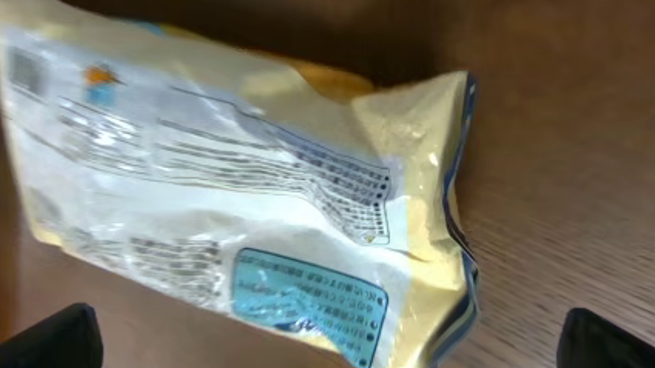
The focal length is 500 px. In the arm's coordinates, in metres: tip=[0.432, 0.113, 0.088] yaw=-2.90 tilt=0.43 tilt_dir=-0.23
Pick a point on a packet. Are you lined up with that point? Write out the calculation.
Packet: pixel (235, 176)
Where the gripper would land: (402, 225)
Offset right in the picture ≈ -0.057 m
Offset up in the picture ≈ 0.009 m
Picture right, in the arm's axes = (cos(yaw), sin(yaw)) = (cos(-2.90), sin(-2.90)) = (-0.971, -0.239)
Picture up, in the arm's axes = (-sin(yaw), cos(yaw)) = (0.239, -0.971)
Move = offset right × picture right + offset up × picture up = -0.057 × (-0.971, -0.239) + 0.009 × (0.239, -0.971) = (0.057, 0.005) m
Target = tip + move = (0.432, 0.113) + (0.057, 0.005) = (0.489, 0.118) m
Length of the move = √(0.057² + 0.005²) = 0.057 m
Lined up (within 0.02 m)? 0.057 ≥ 0.02, so no
